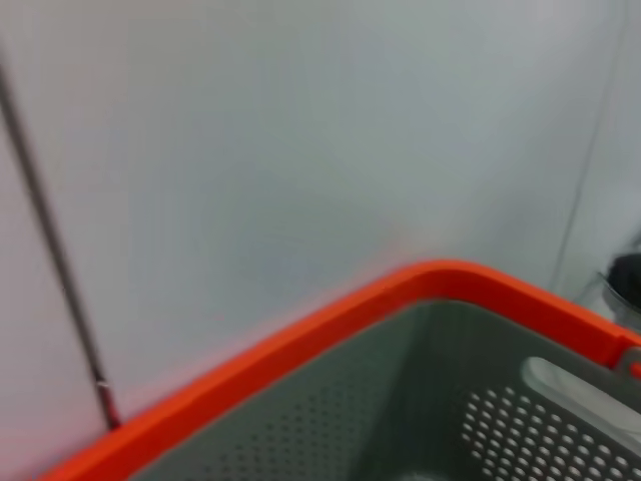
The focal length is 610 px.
Question: camera to point [419, 155] distance pls
(in cm)
Answer: 32.5 centimetres

Question: Could you work out the distance between point [313, 188] and point [626, 59]? (in cm)
Answer: 29.9 centimetres

Question: What is the distance between point [419, 155] and point [496, 201], measured point to point? (in cm)
Answer: 10.6 centimetres

Question: Pick the nearer of point [32, 301] and point [626, 59].
Answer: point [32, 301]

Question: Which is the more distant of point [288, 368] and point [201, 207]?
Answer: point [288, 368]

Question: What's the z-distance of point [496, 201] from the camera? (in cm)
Answer: 40.7 centimetres

Question: I want to know how far point [313, 188] is from the camera. (in cm)
Answer: 28.2 centimetres

Question: What is the direct line distance between point [201, 207] and point [32, 301]? (in cm)
Answer: 7.0 centimetres

